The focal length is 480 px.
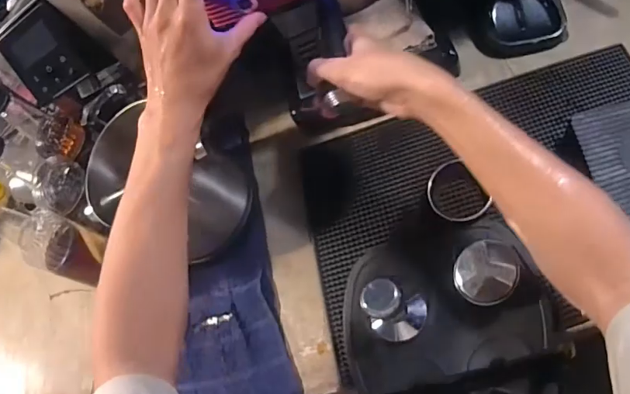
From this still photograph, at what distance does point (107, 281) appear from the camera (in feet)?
1.159

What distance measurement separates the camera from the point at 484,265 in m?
0.422

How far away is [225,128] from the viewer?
26.18 inches

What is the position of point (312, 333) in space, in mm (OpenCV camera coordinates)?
(-3, 150, 511)

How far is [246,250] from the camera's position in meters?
0.585

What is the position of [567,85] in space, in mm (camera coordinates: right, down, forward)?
(294, -133, 495)

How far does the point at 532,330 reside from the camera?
41.0 centimetres

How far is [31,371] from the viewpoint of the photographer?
0.669m

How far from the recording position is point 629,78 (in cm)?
46.7

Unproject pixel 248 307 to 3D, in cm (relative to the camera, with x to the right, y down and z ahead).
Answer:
(-7.8, 13.0, 54.6)

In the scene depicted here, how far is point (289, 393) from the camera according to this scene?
0.488 meters

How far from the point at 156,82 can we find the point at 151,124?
3.7 centimetres

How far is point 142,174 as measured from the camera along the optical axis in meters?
0.379

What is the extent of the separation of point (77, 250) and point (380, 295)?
0.363 m

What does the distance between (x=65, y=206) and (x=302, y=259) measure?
318 millimetres
